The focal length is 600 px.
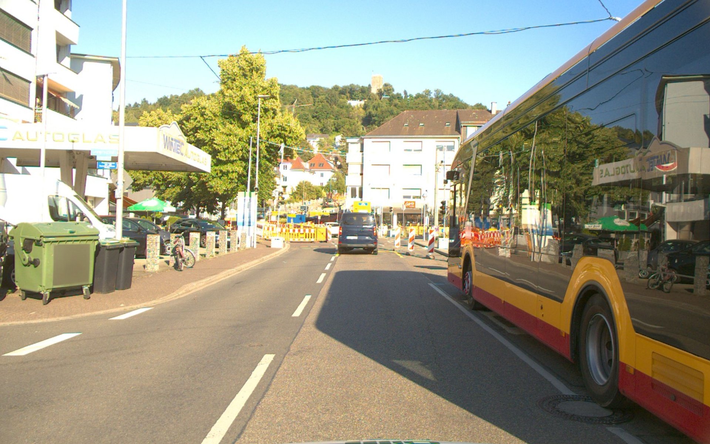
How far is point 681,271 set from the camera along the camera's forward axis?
3881 millimetres

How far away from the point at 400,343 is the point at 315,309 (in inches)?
133

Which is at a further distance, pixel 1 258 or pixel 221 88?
pixel 221 88

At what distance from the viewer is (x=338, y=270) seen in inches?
766

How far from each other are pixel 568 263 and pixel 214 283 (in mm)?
11724

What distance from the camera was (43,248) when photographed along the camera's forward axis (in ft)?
36.3

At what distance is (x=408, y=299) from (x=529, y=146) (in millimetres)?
5354

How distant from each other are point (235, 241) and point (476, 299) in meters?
20.1

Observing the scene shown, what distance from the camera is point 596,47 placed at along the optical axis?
544cm

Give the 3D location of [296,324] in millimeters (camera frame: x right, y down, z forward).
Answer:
(-896, 1492, 9125)

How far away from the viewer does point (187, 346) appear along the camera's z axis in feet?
24.2

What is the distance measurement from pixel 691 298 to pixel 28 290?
1122cm

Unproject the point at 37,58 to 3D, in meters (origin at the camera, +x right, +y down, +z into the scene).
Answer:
(-6.36, -3.12, 12.02)

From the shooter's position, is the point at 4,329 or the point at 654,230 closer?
the point at 654,230

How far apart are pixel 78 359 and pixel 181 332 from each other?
1.81 meters

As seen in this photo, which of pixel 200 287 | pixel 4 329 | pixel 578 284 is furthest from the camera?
pixel 200 287

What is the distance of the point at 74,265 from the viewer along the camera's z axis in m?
11.6

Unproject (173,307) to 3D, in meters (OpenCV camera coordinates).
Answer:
(-3.42, 1.53, 11.31)

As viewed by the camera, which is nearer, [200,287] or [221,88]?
[200,287]

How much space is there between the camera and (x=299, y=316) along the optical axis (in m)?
9.84

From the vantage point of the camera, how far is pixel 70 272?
11.5 m

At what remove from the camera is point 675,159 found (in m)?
8.09

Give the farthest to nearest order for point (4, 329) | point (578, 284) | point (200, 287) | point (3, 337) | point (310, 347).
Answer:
point (200, 287), point (4, 329), point (3, 337), point (310, 347), point (578, 284)
